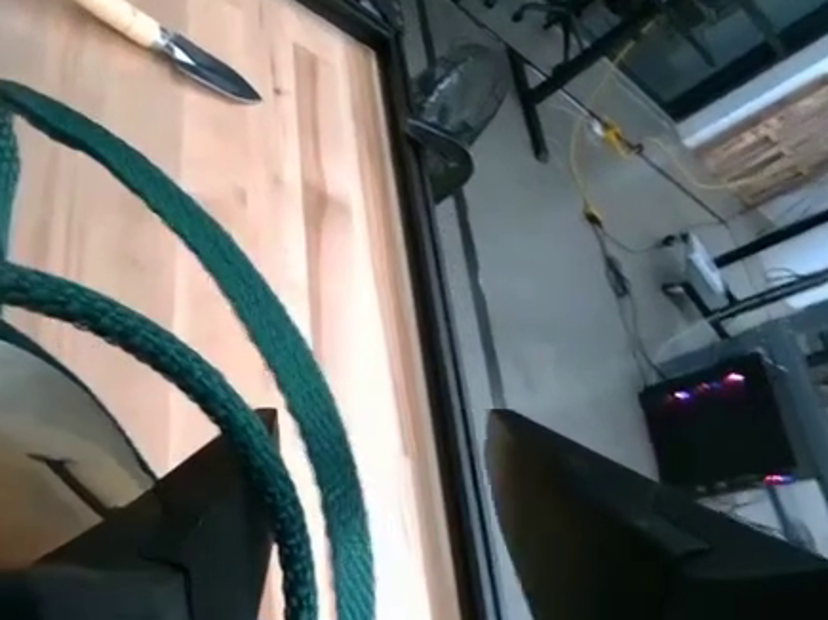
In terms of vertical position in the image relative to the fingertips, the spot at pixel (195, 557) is further down.
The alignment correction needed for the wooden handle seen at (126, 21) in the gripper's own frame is 13.3cm left and 9.6cm up.
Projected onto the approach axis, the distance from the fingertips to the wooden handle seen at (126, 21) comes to 30.0cm.
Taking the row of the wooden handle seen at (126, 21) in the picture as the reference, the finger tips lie below it.
